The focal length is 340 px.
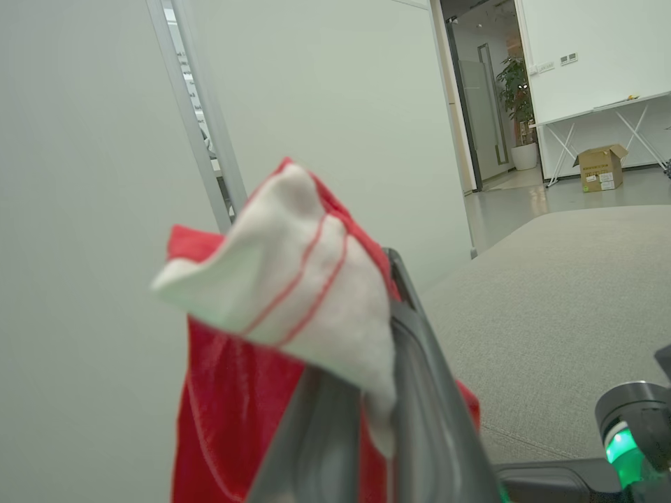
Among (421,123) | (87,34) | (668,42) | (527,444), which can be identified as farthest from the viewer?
(668,42)

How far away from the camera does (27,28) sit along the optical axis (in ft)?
1.858

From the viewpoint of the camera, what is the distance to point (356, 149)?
1.030m

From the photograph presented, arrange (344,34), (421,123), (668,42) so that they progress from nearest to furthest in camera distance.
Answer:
(344,34) < (421,123) < (668,42)

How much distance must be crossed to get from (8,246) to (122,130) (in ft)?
0.888

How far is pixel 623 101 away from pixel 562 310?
10.770 ft

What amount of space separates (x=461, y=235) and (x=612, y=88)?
269.9 centimetres

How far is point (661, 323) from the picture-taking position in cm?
45.8

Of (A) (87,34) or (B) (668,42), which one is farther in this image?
(B) (668,42)

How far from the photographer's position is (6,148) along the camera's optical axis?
55.9 centimetres

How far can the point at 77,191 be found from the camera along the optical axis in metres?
0.622

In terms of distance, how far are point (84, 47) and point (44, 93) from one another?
11.1 centimetres

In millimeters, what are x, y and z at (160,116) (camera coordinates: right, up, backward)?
(-351, 273, -704)

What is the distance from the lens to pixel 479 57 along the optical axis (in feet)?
14.020

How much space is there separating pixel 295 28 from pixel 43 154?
651mm

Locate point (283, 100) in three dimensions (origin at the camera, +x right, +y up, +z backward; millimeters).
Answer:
(-131, 384, -873)

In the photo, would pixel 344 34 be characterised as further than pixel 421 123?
No

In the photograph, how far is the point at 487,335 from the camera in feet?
1.785

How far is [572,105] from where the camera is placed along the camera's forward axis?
117.19 inches

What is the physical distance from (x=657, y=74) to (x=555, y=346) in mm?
3441

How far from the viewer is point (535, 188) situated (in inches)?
137.23

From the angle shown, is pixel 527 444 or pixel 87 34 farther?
pixel 87 34

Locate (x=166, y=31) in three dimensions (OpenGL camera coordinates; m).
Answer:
(-0.346, 0.451, -0.703)
